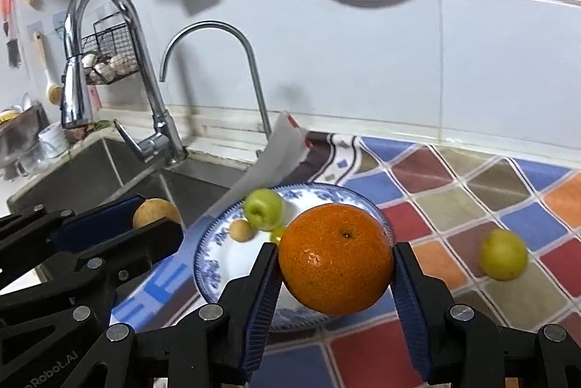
<question>To move the green fruit seen at 502,248 toward the middle of the image, do I slide it left or right?
[A] left
[B] right</question>
<answer>A</answer>
<question>If the large orange seen at 335,253 stays put and the green fruit seen at 502,248 is nudged sideways toward it, is the green fruit seen at 502,248 nudged left or right?
[A] left
[B] right</question>
<answer>A</answer>
<question>Would the large orange seen at 335,253 need a longer hook than the green fruit seen at 502,248 to pull it in to the camera?
[A] no
[B] yes</question>
<answer>A</answer>
